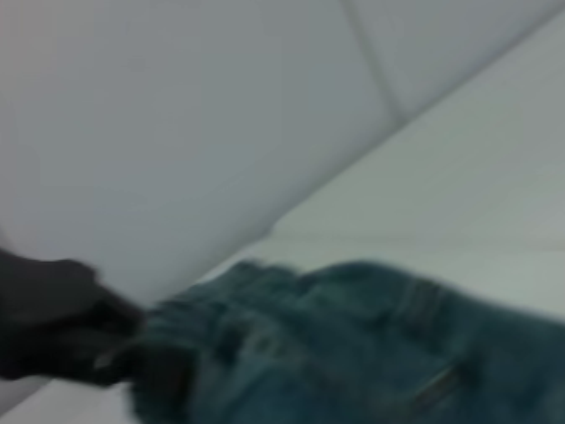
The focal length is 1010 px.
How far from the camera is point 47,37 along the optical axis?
2.666ft

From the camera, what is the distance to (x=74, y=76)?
824 mm

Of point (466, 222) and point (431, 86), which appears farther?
point (431, 86)

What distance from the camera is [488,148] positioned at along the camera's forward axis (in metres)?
0.839

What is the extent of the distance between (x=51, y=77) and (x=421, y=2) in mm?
371

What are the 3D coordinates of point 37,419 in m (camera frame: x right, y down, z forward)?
(-0.185, 0.158, 0.778)

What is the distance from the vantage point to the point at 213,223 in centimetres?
90.1

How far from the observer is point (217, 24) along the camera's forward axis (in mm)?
879

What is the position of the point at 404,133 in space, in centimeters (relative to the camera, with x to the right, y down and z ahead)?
(12.0, -7.7, 98.9)

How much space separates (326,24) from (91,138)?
0.246m

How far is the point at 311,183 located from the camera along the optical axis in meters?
0.945

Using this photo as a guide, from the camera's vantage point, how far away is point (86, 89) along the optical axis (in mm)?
830

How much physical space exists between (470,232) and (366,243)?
102 mm

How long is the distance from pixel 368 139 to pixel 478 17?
0.583ft

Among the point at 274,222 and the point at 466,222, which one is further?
the point at 274,222

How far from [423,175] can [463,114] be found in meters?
0.125

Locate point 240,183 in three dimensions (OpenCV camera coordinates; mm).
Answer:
(-37, -26, 909)

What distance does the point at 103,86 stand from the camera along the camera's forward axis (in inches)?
32.92

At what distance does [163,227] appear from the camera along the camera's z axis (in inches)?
34.48

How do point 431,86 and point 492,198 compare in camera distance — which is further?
point 431,86

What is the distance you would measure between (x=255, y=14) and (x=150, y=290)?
259mm
